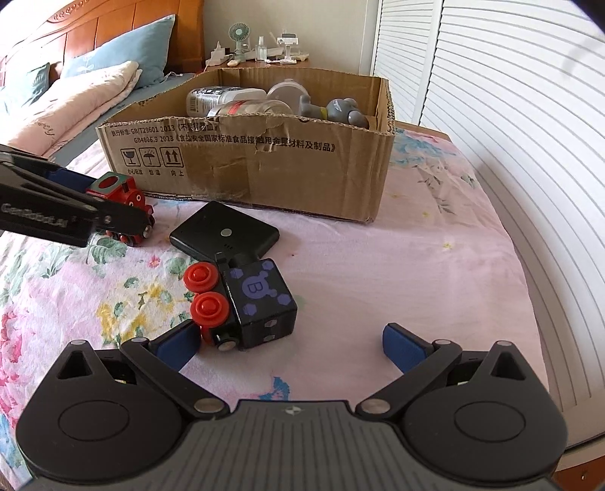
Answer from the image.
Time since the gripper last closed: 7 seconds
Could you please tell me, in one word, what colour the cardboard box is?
Brown
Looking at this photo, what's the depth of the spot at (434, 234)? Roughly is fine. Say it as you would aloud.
twenty centimetres
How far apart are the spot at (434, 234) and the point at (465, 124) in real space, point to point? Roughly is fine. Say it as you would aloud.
forty-one centimetres
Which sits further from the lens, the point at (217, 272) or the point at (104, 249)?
the point at (104, 249)
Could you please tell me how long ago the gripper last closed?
7 seconds ago
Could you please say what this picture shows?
A robot gripper reaches over a table with a floral cloth, where a cardboard box of items and a few small objects sit, with a wooden-headboard bed and white louvred doors in the background.
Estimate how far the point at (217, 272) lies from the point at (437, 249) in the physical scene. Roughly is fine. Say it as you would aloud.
sixteen centimetres
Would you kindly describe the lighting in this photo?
The scene is brightly and fairly evenly lit.
